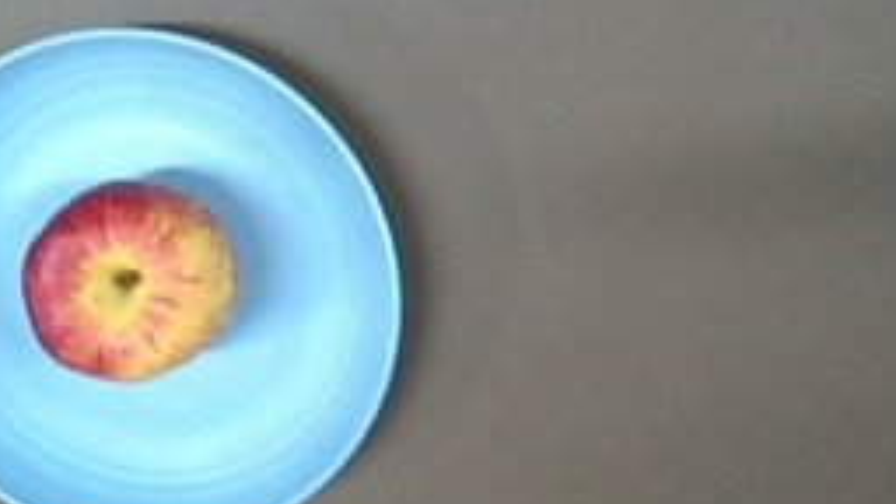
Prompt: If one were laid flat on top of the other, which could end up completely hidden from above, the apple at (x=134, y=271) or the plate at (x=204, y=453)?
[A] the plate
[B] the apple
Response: [B]

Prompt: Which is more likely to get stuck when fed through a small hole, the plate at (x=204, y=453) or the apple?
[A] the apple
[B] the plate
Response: [B]

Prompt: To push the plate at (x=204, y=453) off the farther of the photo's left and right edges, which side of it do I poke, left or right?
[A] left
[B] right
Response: [A]

